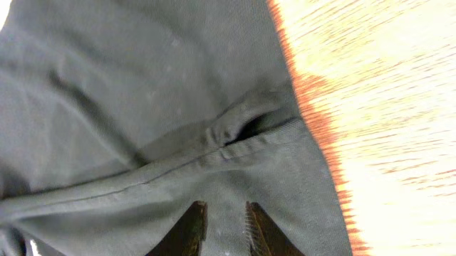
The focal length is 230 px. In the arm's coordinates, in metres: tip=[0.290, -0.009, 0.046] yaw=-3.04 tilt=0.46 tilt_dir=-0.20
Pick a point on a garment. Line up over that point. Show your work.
Garment: pixel (152, 124)
Spot straight below the gripper: (264, 160)
Offset right in the picture ≈ -0.091 m
Offset up in the picture ≈ 0.010 m
Picture right, in the arm's axes = (cos(yaw), sin(yaw)) = (cos(-3.04), sin(-3.04)) = (-0.995, -0.101)
Picture up, in the arm's axes = (-sin(yaw), cos(yaw)) = (0.101, -0.995)
Move = offset right × picture right + offset up × picture up = -0.091 × (-0.995, -0.101) + 0.010 × (0.101, -0.995) = (0.092, -0.001) m
Target = tip + move = (0.290, -0.009) + (0.092, -0.001) = (0.382, -0.010) m
Distance to move = √(0.092² + (-0.001)²) = 0.092 m
Lined up already (within 0.02 m)? 0.092 ≥ 0.02, so no
